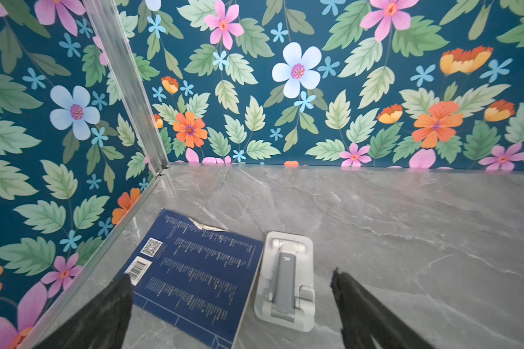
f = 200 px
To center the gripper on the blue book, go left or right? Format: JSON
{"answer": "left"}
